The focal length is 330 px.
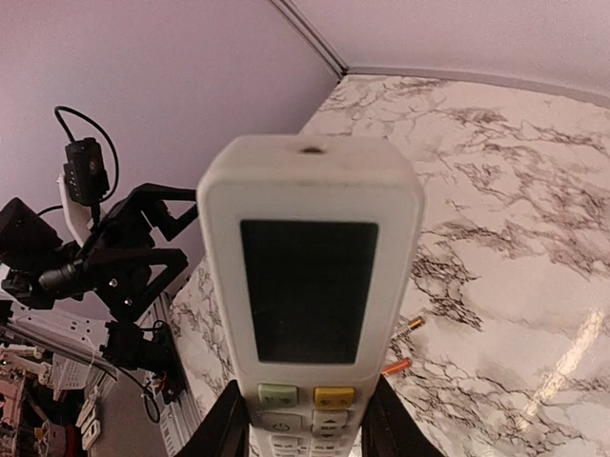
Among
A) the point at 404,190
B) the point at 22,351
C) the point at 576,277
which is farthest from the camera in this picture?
the point at 22,351

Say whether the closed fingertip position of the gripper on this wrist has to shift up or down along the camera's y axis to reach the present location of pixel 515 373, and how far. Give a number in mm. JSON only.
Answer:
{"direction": "down", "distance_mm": 83}

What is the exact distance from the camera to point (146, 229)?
32.2cm

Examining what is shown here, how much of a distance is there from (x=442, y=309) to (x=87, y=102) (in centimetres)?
71.1

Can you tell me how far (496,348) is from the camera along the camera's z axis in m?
0.258

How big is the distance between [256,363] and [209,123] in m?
0.700

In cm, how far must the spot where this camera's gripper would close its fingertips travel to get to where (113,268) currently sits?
19.1

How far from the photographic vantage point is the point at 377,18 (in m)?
0.516

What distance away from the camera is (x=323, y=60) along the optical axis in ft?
2.515

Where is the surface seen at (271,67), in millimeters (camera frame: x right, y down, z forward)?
(-62, -374, 710)

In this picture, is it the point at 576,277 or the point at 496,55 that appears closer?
the point at 576,277

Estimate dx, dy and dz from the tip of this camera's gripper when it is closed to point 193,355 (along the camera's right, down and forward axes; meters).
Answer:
(-0.197, 0.192, 0.470)

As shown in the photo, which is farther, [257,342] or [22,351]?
[22,351]

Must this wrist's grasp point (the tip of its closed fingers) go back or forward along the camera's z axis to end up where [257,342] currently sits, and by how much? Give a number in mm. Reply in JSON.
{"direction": "back", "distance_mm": 27}

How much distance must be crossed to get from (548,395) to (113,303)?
1.246ft

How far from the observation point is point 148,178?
0.667m

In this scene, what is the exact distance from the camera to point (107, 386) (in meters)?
0.766

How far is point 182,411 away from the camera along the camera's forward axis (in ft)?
1.654

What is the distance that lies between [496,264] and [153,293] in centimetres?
32.7

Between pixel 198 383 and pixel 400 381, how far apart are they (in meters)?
0.372

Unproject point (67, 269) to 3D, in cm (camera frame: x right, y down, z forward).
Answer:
(-21.8, 4.1, 25.7)

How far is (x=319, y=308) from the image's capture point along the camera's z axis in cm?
6.0

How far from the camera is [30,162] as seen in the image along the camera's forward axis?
0.520m

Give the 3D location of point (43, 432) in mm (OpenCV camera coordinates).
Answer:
(-1783, 1449, 1497)

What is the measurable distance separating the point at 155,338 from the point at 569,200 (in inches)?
30.35

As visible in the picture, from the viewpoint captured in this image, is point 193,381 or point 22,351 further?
point 22,351

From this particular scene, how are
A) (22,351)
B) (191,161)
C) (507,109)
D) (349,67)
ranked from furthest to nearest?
(22,351) → (349,67) → (191,161) → (507,109)
